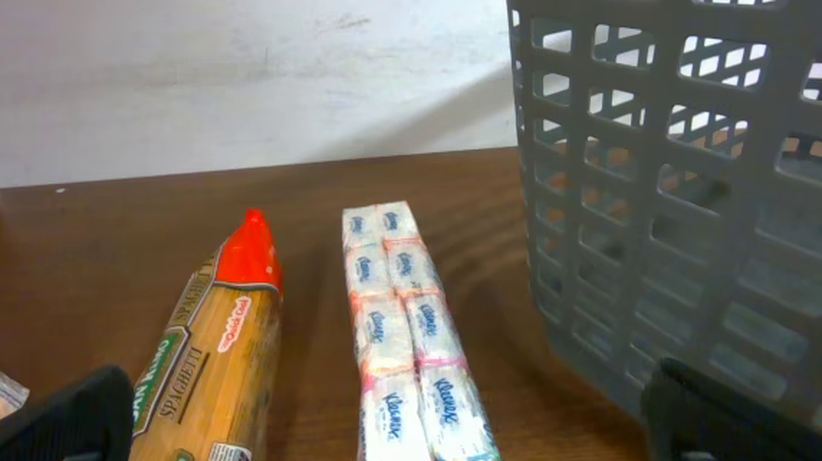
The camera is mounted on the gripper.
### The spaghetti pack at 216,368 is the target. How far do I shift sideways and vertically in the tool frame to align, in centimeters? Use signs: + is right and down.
-12.0, 13.1

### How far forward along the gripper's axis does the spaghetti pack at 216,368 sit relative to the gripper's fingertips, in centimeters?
14.5

